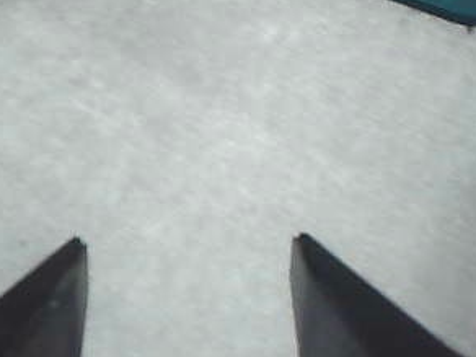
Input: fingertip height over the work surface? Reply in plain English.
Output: I'd estimate 17.8 cm.
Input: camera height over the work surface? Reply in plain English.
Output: It's 30.2 cm up.
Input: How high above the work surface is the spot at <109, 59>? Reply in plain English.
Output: It's 0.0 cm up.
